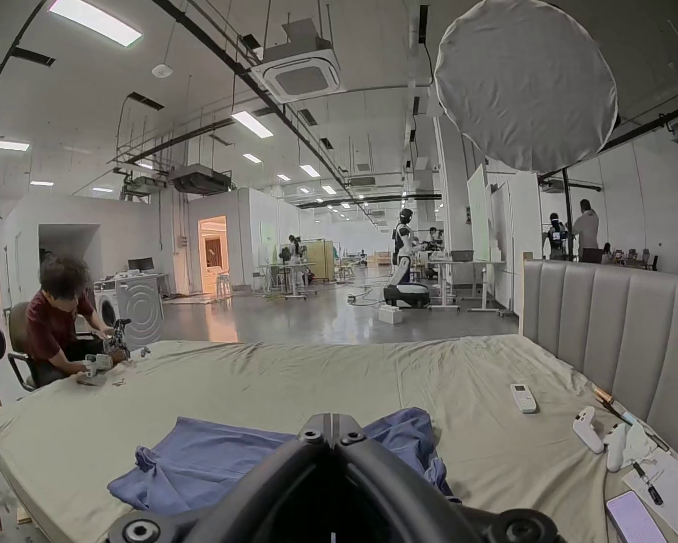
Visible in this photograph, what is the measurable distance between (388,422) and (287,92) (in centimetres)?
413.2

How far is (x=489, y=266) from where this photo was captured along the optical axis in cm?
421.9

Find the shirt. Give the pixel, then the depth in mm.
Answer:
(217,456), 457 mm

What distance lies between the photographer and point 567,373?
0.640m

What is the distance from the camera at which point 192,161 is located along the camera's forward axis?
693.4 cm

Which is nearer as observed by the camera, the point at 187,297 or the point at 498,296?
the point at 498,296

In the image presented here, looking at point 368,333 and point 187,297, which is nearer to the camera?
point 368,333

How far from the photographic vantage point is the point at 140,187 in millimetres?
6365

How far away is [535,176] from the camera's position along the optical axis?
2207 mm

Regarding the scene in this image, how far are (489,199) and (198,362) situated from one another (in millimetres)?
4132

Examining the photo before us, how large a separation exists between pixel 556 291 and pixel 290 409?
0.975 metres

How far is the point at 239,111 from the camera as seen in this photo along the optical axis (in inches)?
157.32

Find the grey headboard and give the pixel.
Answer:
(655, 343)

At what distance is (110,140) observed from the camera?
17.135 ft

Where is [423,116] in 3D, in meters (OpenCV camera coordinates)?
(2.255, -4.159, 6.533)

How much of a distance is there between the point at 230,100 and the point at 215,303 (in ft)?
16.406

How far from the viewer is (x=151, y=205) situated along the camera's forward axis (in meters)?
7.045

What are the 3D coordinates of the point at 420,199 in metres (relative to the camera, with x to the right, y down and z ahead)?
(2.283, -2.048, 7.437)

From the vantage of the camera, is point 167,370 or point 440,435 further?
point 167,370
